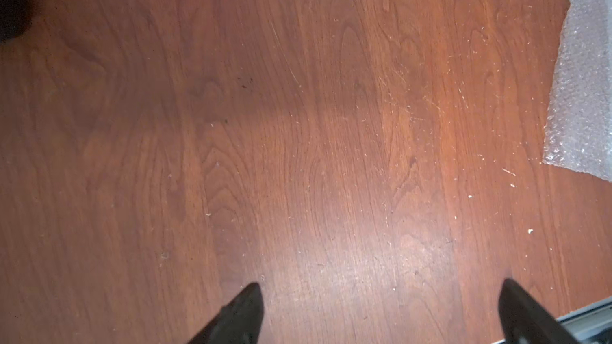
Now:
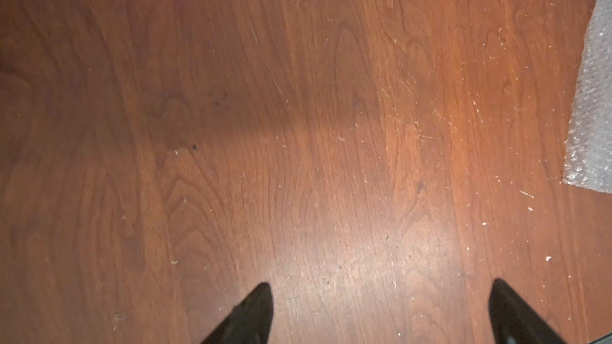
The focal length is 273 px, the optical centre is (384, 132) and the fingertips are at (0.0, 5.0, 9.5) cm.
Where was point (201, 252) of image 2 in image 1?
[229, 207]
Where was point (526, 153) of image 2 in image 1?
[508, 135]
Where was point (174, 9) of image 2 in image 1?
[213, 12]
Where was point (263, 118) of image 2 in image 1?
[280, 99]
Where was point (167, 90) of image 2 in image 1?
[205, 75]
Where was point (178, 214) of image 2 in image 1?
[212, 175]
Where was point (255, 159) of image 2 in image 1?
[273, 132]
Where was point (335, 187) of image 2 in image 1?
[339, 158]
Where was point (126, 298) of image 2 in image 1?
[170, 241]
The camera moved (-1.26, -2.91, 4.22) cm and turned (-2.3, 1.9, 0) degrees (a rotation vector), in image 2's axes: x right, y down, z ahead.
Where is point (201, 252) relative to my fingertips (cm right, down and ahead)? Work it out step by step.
In image 1: (229, 207)
Lens distortion: small
Corrected for the turn = (229, 207) rotated by (2.3, -1.9, 0) degrees = (218, 197)
Disparity in y = 197 - 252 = -55 px
Pixels from centre = 197 - 132 = 65 px
Depth = (focal length × move down - pixels from centre × move ahead) / disparity = (273 × (-2.91) - 65 × 4.22) / (-55) = (-794.43 - 274.3) / (-55) = -1068.73 / (-55) = 19.4 cm
Right of the camera ≈ -13.0 cm
Down from the camera ≈ 8.0 cm
From the fingertips = (right, down, depth) - fingertips = (-13.0, 8.0, 19.4) - (0.0, 5.0, 9.5) = (-13.0, 3.0, 9.9) cm
Between the fingers? no
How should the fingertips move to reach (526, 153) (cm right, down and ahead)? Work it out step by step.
In image 1: (508, 135)
Lens distortion: small
Corrected for the turn = (508, 135) rotated by (2.3, -1.9, 0) degrees = (497, 124)
Disparity in x = 497 - 526 = -29 px
Pixels from centre = 497 - 384 = 113 px
Depth = (focal length × move right - pixels from centre × move ahead) / disparity = (273 × (-1.26) - 113 × 4.22) / (-29) = (-343.98 - 476.86) / (-29) = -820.84 / (-29) = 28.3 cm
Right of the camera ≈ 14.7 cm
Down from the camera ≈ 2.0 cm
From the fingertips = (right, down, depth) - fingertips = (14.7, 2.0, 28.3) - (0.0, 5.0, 9.5) = (14.7, -3.0, 18.8) cm
Between the fingers? no
